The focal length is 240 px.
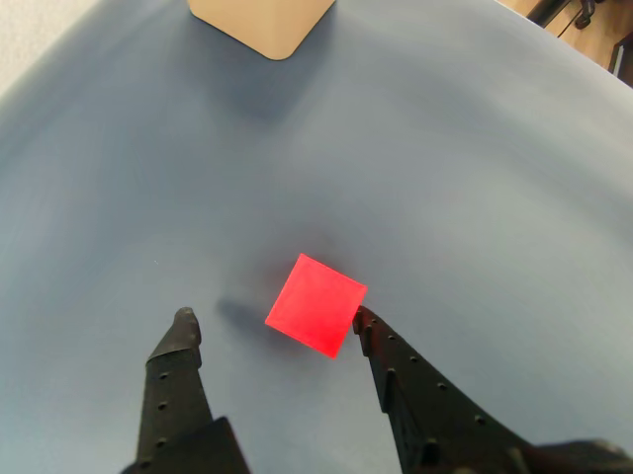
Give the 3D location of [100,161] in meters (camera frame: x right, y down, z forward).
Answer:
(-0.133, -0.048, 0.154)

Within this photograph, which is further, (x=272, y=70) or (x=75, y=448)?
(x=272, y=70)

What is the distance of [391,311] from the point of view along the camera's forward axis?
0.494ft

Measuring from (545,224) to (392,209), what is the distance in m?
0.11

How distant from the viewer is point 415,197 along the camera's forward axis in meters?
0.17

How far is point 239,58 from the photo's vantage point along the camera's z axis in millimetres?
175

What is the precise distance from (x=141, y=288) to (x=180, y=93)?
0.432 ft

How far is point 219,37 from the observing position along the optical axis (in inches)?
6.97

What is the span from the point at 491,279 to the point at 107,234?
24.3 centimetres

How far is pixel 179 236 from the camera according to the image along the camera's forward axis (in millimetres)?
150

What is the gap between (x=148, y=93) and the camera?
165 mm

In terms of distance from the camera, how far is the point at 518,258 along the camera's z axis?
164mm

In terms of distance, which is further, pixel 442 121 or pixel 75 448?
pixel 442 121

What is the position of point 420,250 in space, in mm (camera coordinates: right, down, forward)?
(73, 9, 160)

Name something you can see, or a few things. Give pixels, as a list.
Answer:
- red cube (315, 305)

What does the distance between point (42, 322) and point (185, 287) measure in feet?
0.26

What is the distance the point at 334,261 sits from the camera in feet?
0.51
